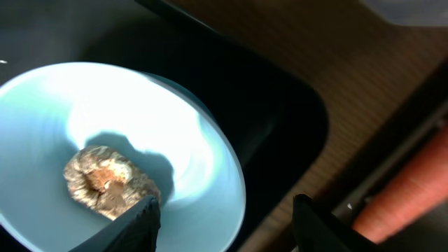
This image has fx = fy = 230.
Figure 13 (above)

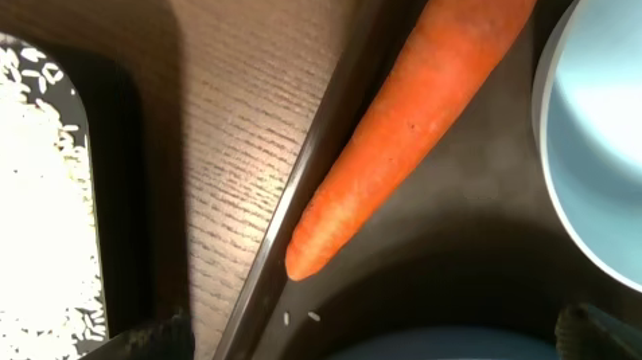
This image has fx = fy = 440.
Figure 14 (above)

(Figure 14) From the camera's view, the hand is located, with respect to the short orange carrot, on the left.
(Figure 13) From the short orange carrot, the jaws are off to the left as seen in the photo.
